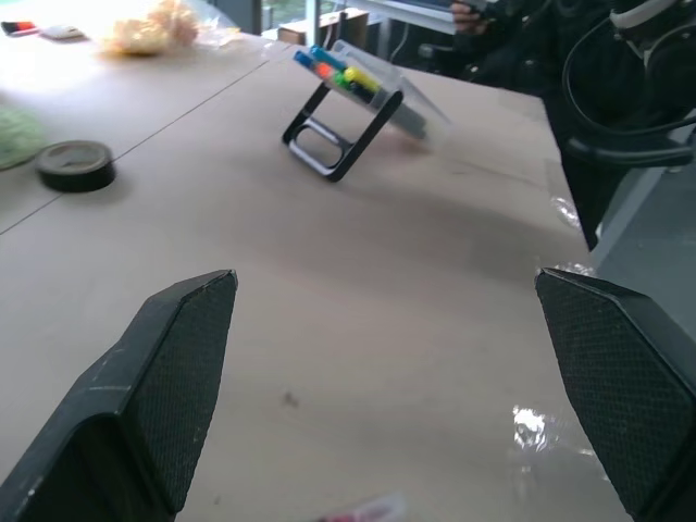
what depth is the grey pen holder at (x=374, y=98) at
Answer absent if you can't see it.
Answer: 12.6 inches.
At what distance from the camera does the point at (x=606, y=350) appear?
Answer: 2.8 inches.
What distance separates the black tape roll at (x=74, y=165) from the camera? Answer absent if you can't see it.
Answer: 11.8 inches.
